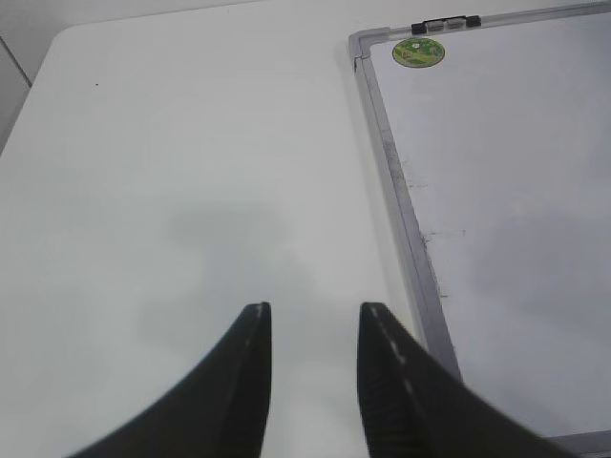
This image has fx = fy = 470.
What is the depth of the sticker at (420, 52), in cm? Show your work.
Actual size: about 5.8 cm
Edge pixels: (392, 52), (444, 52)
Apparent size = 444 - 392 = 52 px
Depth = focal length * actual size / apparent size = 470 * 5.8 / 52 = 52.4 cm
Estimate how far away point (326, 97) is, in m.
0.513
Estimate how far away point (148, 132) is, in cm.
49.2
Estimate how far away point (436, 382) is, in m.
0.081
